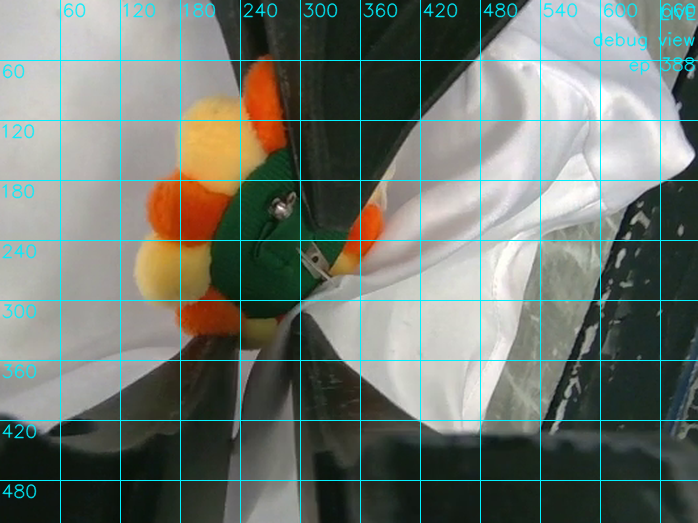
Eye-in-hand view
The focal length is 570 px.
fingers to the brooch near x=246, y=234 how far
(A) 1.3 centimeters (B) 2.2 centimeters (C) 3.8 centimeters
(C)
